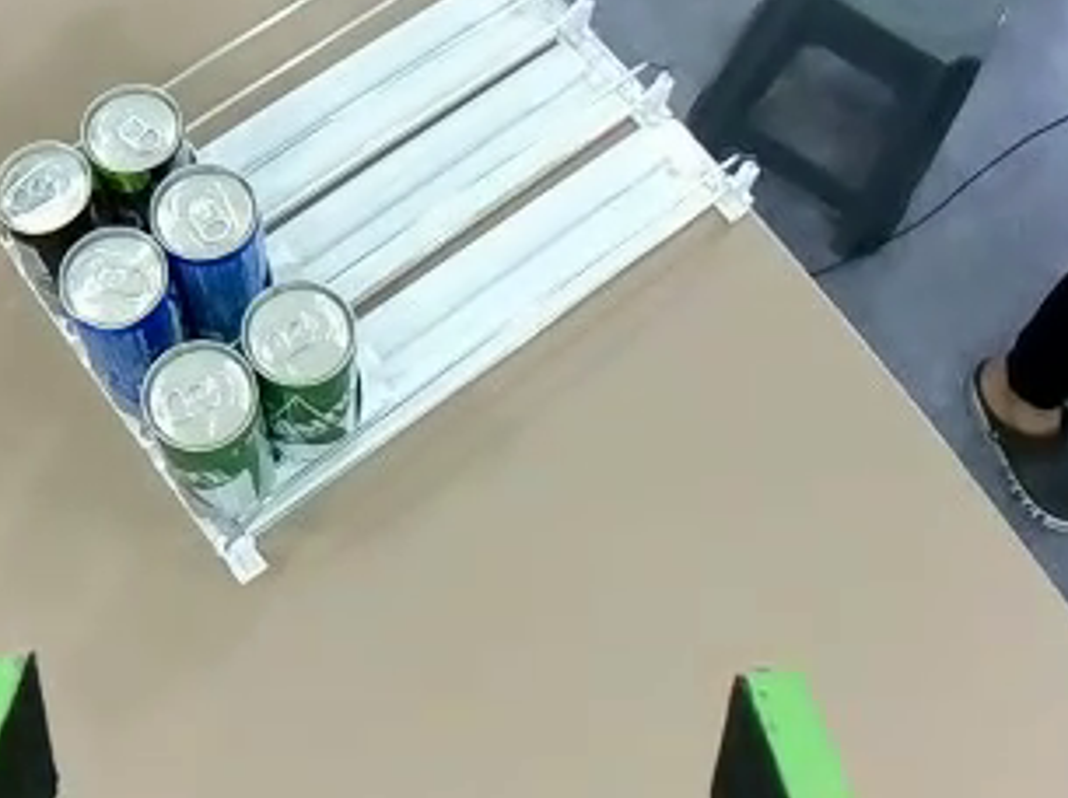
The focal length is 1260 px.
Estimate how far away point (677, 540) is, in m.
0.670
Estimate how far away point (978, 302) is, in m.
1.702
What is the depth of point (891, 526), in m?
0.672
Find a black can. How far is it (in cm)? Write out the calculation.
Position in the image: (40, 187)
Edges: (12, 236), (91, 178)
Span in pixels = √((91 - 12)² + (236 - 178)²) = 98 px
True span ≈ 4.8 cm
Depth = focal length × true span / span in pixels = 1260 × 4.8 / 98 = 61.7 cm
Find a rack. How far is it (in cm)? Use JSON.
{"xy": [477, 169], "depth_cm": 74.9}
